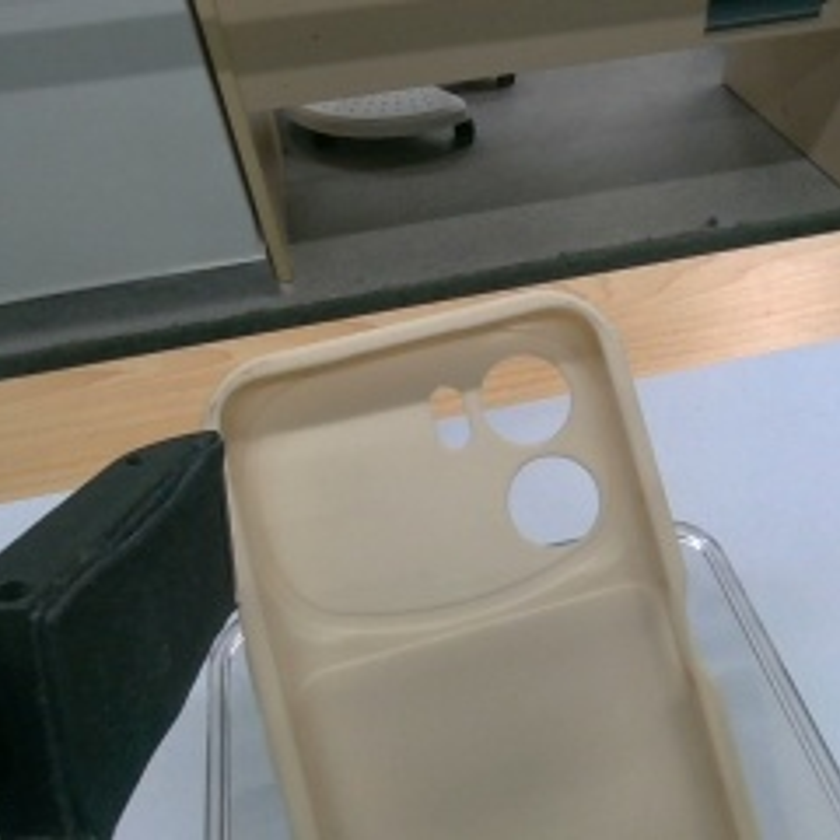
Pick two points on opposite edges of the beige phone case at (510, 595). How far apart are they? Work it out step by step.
Physical size ≈ 8.2 cm
Edge pixels: (251, 660), (676, 555)
Size in pixels = √((676 − 251)² + (660 − 555)²) = 438 px
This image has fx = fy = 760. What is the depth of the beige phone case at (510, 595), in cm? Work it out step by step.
Depth = focal length × physical size / size in pixels = 760 × 8.2 / 438 = 14.2 cm
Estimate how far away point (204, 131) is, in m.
1.181
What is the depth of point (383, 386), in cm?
15.4
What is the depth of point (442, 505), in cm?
15.2
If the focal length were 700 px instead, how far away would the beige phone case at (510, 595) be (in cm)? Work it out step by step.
Depth = focal length × physical size / size in pixels = 700 × 8.2 / 438 = 13.1 cm
